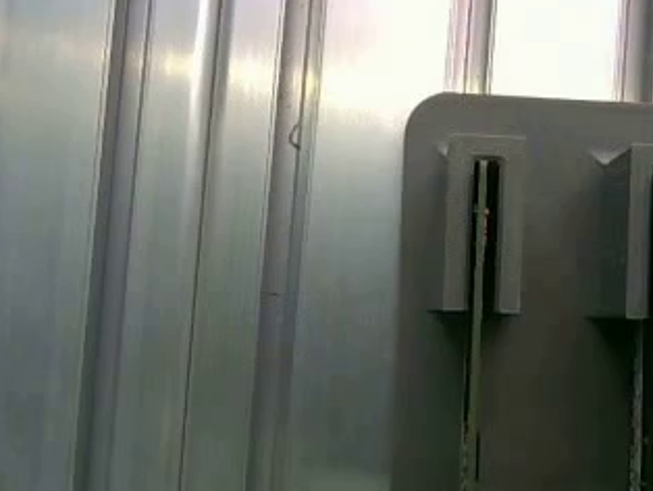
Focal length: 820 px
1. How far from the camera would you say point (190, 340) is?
Estimated at 191 millimeters.
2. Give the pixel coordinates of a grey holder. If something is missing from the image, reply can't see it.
(575, 481)
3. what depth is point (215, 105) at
It's about 196 millimeters away.
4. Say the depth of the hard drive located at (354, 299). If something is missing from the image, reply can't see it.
can't see it
